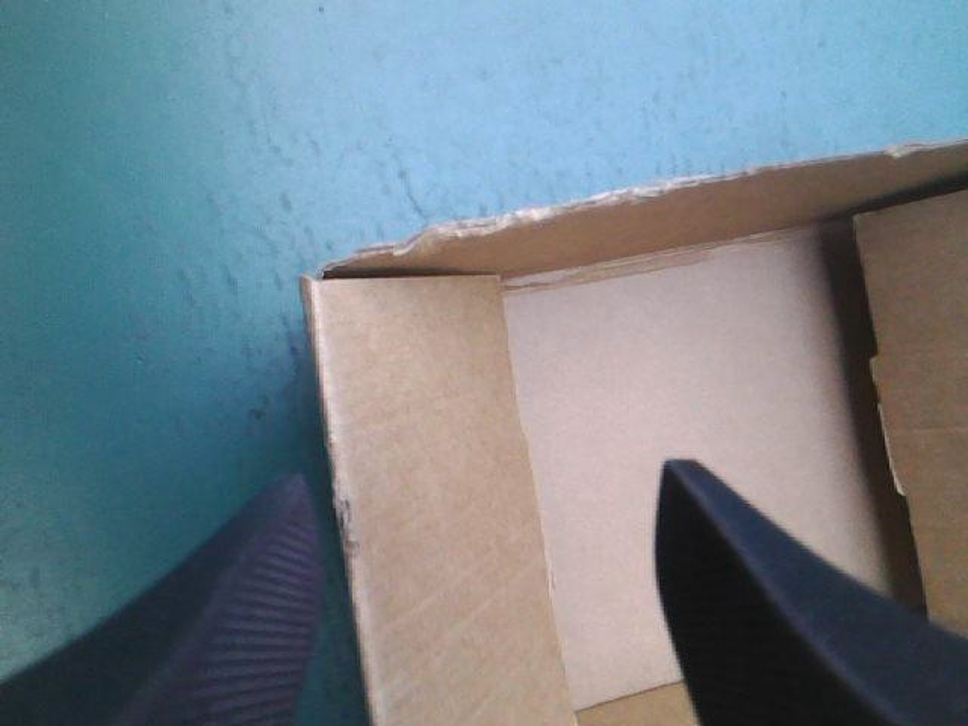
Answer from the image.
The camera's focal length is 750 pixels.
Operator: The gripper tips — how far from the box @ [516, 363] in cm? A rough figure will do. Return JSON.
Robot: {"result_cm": 19}
